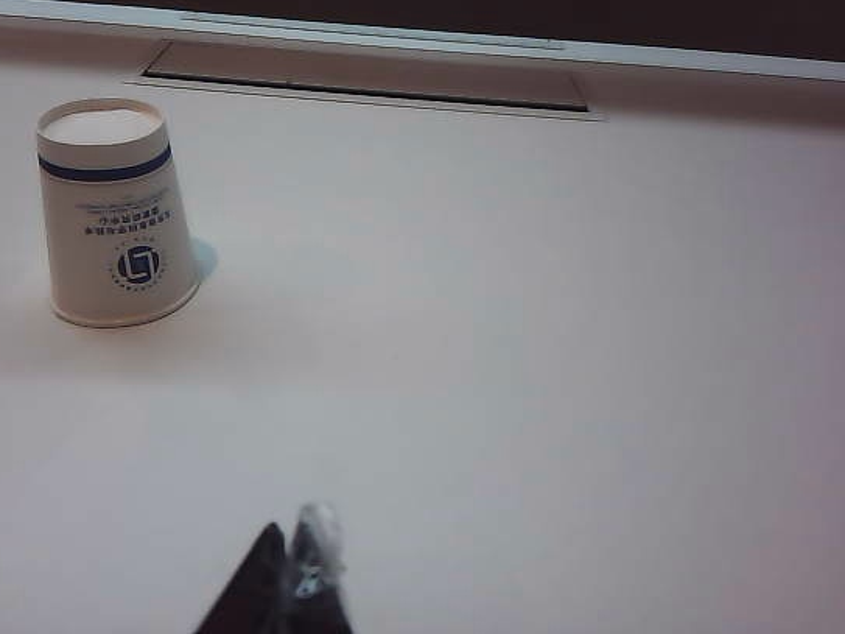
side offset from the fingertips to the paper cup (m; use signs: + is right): -0.100
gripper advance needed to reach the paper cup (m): 0.203
